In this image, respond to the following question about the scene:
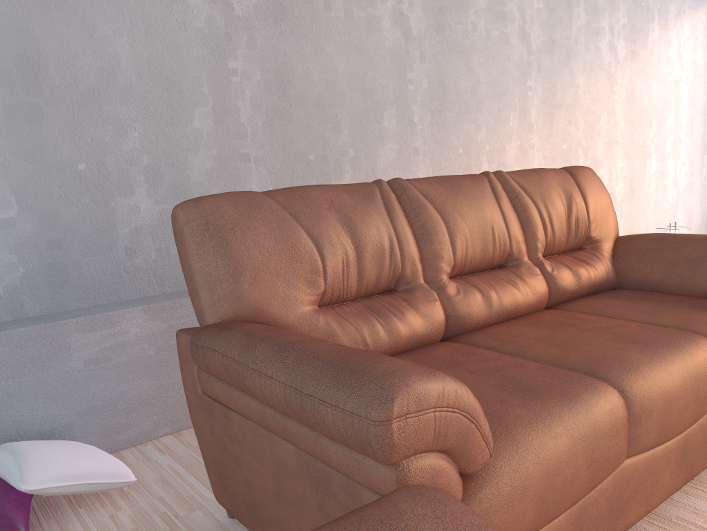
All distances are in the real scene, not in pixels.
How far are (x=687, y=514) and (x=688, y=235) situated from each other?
1.27 m

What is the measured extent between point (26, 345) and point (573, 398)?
1758mm

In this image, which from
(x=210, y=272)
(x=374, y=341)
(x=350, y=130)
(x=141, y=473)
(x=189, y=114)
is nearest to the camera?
(x=210, y=272)

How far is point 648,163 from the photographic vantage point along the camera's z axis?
4.96 metres

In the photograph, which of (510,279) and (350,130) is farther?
(350,130)

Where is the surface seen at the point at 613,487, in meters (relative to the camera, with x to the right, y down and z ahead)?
(0.64, 0.54, 1.50)

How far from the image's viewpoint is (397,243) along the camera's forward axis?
1.95 m

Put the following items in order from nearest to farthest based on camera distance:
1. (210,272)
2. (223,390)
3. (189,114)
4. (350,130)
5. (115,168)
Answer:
1. (223,390)
2. (210,272)
3. (115,168)
4. (189,114)
5. (350,130)

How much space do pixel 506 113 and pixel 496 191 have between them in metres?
1.67

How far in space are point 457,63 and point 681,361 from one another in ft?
7.60

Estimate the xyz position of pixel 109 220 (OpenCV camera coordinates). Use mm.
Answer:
(-952, -174, 2389)

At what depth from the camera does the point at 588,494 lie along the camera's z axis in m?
1.44

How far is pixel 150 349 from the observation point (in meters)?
2.36

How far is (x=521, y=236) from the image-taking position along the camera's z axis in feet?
7.59

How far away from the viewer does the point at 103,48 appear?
2320mm

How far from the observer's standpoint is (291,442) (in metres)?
1.28

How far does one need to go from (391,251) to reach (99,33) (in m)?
1.41

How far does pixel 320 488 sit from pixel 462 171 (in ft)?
8.75

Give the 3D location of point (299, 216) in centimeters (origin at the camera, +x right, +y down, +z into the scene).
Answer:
(-16, -14, 178)

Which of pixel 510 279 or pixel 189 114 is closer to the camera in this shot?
pixel 510 279

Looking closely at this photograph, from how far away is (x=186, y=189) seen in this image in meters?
2.57

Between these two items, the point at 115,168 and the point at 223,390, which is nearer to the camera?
the point at 223,390

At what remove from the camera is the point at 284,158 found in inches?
112
